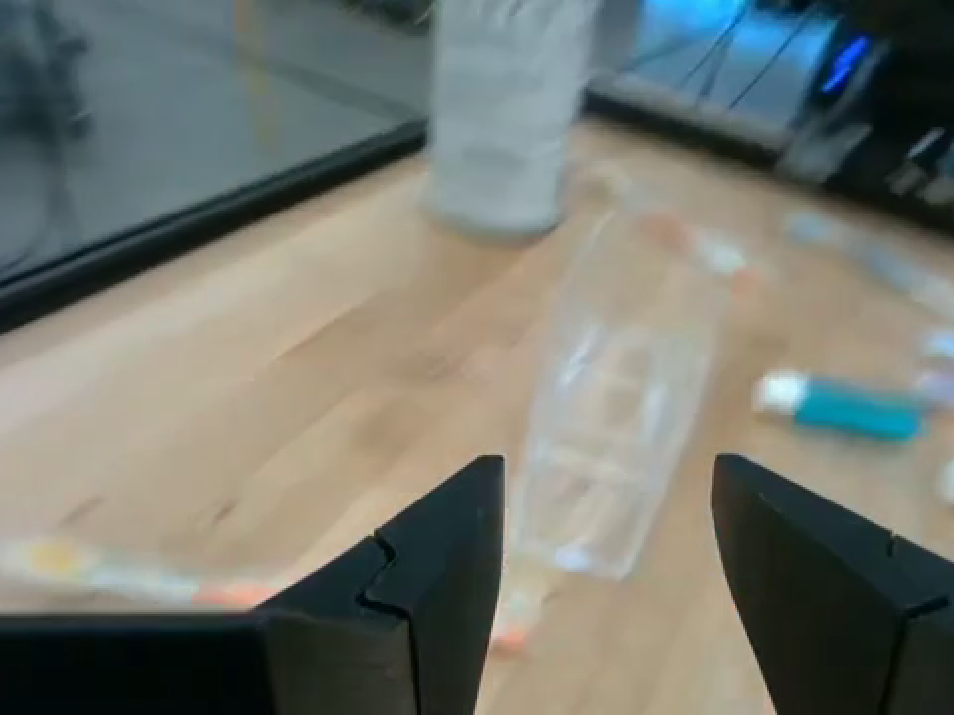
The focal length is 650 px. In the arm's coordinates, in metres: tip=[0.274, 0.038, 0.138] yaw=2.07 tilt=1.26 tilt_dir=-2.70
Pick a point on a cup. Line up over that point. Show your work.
Cup: pixel (613, 406)
Where the gripper would land: below the image
Offset right in the image ≈ 0.053 m
Offset up in the image ≈ 0.187 m
Image right, in the arm's axes = (cos(yaw), sin(yaw)) = (cos(2.07), sin(2.07)) = (-0.479, 0.878)
Image up, in the arm's axes = (-sin(yaw), cos(yaw)) = (-0.878, -0.479)
Move = offset right · image right + offset up · image up = 0.053 · (-0.479, 0.878) + 0.187 · (-0.878, -0.479) = (-0.190, -0.043) m
New position = tip + move = (0.274, 0.038) + (-0.190, -0.043) = (0.084, -0.005) m
Distance to move = √((-0.190)² + (-0.043)²) = 0.195 m
Lined up before moving (within 0.02 m)? 0.195 ≥ 0.02, so no
